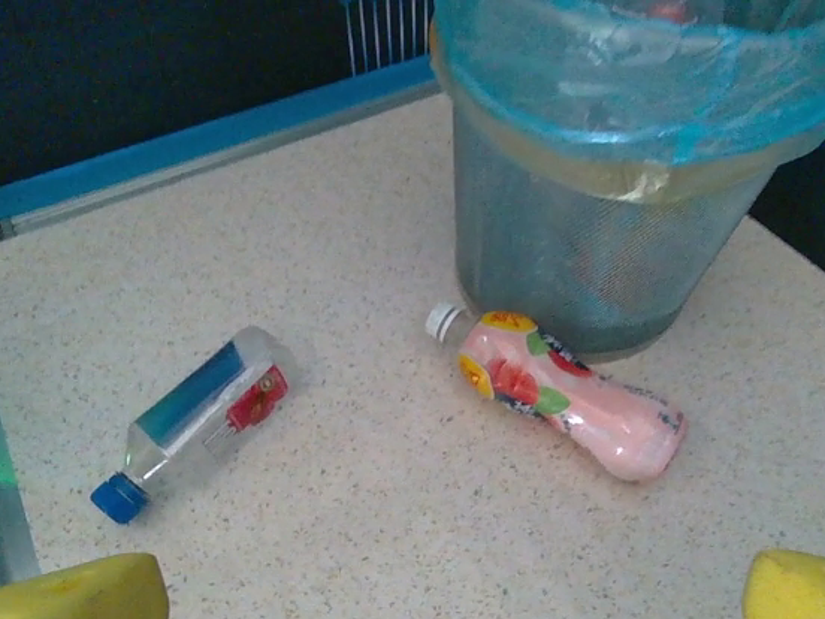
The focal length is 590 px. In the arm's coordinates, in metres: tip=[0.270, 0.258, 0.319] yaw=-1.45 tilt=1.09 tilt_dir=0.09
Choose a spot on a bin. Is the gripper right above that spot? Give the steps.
Bin: pixel (622, 196)
Where the gripper would land: below the image
Offset right in the image ~ 0.105 m
Offset up in the image ~ 0.243 m
Image right, in the arm's axes = (cos(yaw), sin(yaw)) = (cos(-1.45), sin(-1.45)) = (0.121, -0.993)
Image up, in the arm's axes = (-sin(yaw), cos(yaw)) = (0.993, 0.121)
Move = offset right * image right + offset up * image up = 0.105 * (0.121, -0.993) + 0.243 * (0.993, 0.121) = (0.254, -0.075) m
New position = tip + move = (0.270, 0.258) + (0.254, -0.075) = (0.524, 0.183) m
Distance to move = sqrt(0.254**2 + (-0.075)**2) = 0.265 m
Lined up (within 0.02 m)? 0.265 >= 0.02, so no
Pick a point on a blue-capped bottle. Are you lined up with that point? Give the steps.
Blue-capped bottle: pixel (196, 420)
Where the gripper would land: below the image
Offset right in the image ~ -0.159 m
Offset up in the image ~ 0.178 m
Image right, in the arm's axes = (cos(yaw), sin(yaw)) = (cos(-1.45), sin(-1.45)) = (0.121, -0.993)
Image up, in the arm's axes = (-sin(yaw), cos(yaw)) = (0.993, 0.121)
Move = offset right * image right + offset up * image up = -0.159 * (0.121, -0.993) + 0.178 * (0.993, 0.121) = (0.158, 0.179) m
New position = tip + move = (0.270, 0.258) + (0.158, 0.179) = (0.428, 0.437) m
Distance to move = sqrt(0.158**2 + 0.179**2) = 0.239 m
Lined up (within 0.02 m)? 0.239 >= 0.02, so no
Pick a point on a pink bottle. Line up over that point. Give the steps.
Pink bottle: pixel (570, 395)
Where the gripper would land: below the image
Offset right in the image ~ 0.100 m
Offset up in the image ~ 0.200 m
Image right, in the arm's axes = (cos(yaw), sin(yaw)) = (cos(-1.45), sin(-1.45)) = (0.121, -0.993)
Image up, in the arm's axes = (-sin(yaw), cos(yaw)) = (0.993, 0.121)
Move = offset right * image right + offset up * image up = 0.100 * (0.121, -0.993) + 0.200 * (0.993, 0.121) = (0.211, -0.075) m
New position = tip + move = (0.270, 0.258) + (0.211, -0.075) = (0.481, 0.183) m
Distance to move = sqrt(0.211**2 + (-0.075)**2) = 0.224 m
Lined up to begin with (within 0.02 m)? 0.224 >= 0.02, so no
